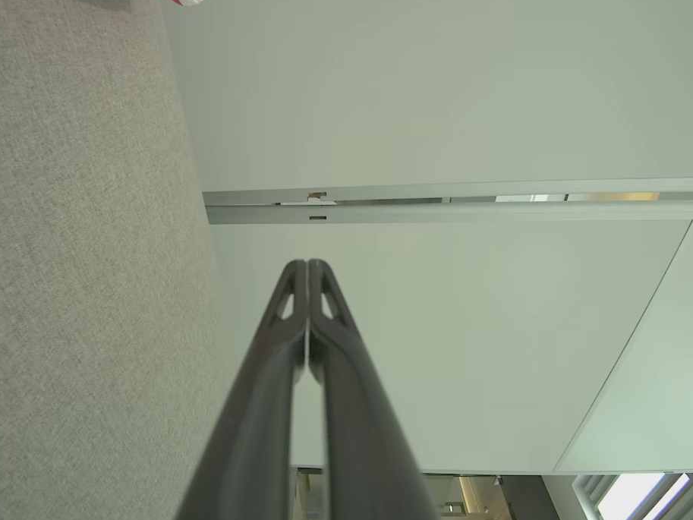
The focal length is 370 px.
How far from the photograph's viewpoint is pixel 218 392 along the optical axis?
42.5 cm

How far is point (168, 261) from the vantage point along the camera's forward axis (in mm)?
299

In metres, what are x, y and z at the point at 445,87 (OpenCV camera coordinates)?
(0.163, -0.285, 0.627)

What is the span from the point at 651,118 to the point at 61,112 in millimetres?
836

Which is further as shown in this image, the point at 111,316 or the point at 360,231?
the point at 360,231

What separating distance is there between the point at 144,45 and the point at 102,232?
16.3 centimetres

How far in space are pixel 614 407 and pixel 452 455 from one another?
454 millimetres

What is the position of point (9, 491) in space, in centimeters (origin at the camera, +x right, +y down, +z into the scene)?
(-15.6, 10.9, 14.8)

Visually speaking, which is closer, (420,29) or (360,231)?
(420,29)

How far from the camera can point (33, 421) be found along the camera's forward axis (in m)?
0.16

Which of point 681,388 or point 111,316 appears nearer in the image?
point 111,316

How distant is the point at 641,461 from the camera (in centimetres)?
119.6

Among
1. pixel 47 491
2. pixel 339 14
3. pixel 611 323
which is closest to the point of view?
pixel 47 491

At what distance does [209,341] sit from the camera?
397 mm

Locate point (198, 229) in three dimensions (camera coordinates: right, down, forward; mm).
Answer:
(-155, -32, 371)

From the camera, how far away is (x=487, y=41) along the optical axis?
59.0cm

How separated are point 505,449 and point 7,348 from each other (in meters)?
1.29

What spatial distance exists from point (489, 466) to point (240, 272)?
0.98 m

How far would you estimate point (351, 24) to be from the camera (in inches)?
22.58

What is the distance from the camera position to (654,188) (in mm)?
722

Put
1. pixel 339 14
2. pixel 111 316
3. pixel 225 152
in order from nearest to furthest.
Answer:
pixel 111 316 → pixel 339 14 → pixel 225 152

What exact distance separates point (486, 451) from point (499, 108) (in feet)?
3.23

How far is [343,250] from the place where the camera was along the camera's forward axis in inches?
31.16
